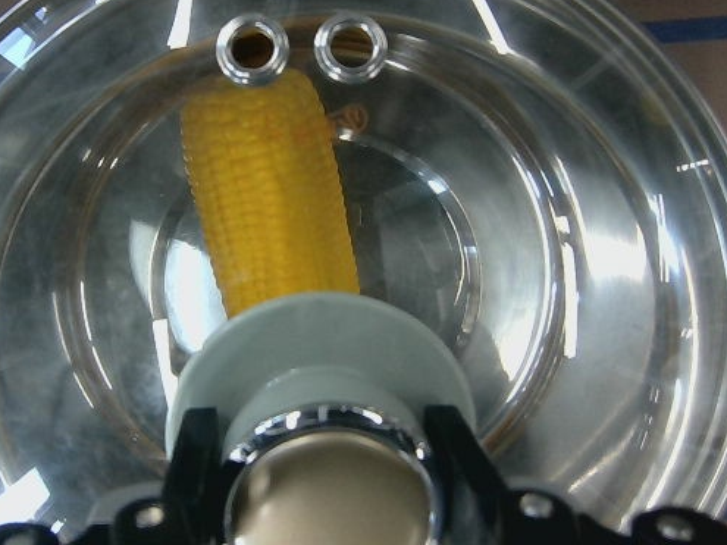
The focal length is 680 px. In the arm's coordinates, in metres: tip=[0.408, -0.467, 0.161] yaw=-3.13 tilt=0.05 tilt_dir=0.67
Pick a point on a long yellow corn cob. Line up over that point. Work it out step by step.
Long yellow corn cob: pixel (263, 178)
Where the gripper would land: (320, 443)
Gap right in the image ~ -0.016 m
Gap up in the image ~ 0.056 m
Image right, in the arm's axes = (cos(yaw), sin(yaw)) = (cos(-3.13), sin(-3.13)) = (-1.000, -0.012)
Image up, in the arm's axes = (-sin(yaw), cos(yaw)) = (0.012, -1.000)
Move = gap right * image right + gap up * image up = -0.016 * (-1.000, -0.012) + 0.056 * (0.012, -1.000) = (0.017, -0.056) m
Goal = tip + move = (0.408, -0.467) + (0.017, -0.056) = (0.425, -0.523) m
Distance to move = sqrt(0.017**2 + (-0.056)**2) = 0.059 m
Lined up before moving (within 0.02 m)? 0.059 >= 0.02, so no
